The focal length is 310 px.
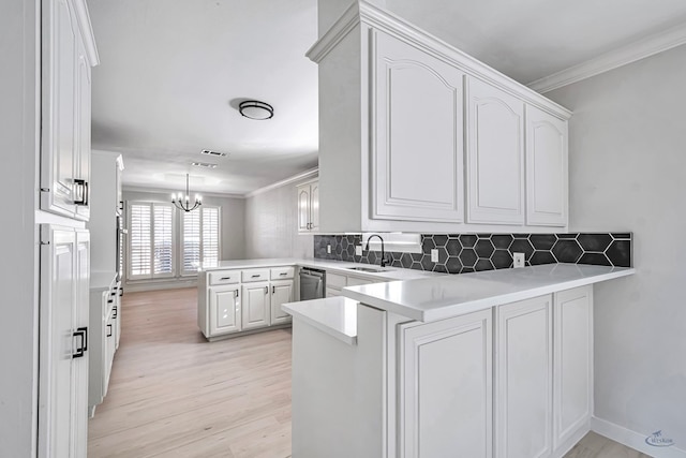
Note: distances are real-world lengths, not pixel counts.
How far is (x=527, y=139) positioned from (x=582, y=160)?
64 cm

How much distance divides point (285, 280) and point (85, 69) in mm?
3225

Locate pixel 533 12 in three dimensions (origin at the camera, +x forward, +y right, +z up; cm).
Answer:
(155, 95, 108)

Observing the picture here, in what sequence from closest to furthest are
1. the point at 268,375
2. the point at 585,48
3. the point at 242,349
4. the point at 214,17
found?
the point at 214,17 → the point at 585,48 → the point at 268,375 → the point at 242,349

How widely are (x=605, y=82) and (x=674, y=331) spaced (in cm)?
158

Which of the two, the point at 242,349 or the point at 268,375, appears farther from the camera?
the point at 242,349

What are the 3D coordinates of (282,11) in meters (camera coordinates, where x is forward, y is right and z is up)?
(1.54, -0.30, 1.08)

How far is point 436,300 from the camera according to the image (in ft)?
3.37

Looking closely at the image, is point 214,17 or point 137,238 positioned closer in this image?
point 214,17

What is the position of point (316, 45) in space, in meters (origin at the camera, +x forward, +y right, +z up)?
(1.32, -0.11, 0.78)

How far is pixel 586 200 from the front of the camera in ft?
6.91

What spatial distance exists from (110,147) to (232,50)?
9.91ft

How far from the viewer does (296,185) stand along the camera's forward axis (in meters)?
5.44

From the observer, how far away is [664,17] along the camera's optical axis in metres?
1.61

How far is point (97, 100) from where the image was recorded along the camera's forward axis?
8.34ft

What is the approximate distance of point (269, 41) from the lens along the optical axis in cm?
178

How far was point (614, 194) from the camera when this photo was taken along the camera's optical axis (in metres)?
1.99

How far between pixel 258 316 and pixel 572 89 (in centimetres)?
387

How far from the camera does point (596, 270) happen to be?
71.2 inches

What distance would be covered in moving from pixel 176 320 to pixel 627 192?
206 inches

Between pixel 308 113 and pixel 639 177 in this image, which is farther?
pixel 308 113

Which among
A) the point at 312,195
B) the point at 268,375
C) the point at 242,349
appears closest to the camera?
the point at 268,375

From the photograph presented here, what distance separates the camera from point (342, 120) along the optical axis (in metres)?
1.22
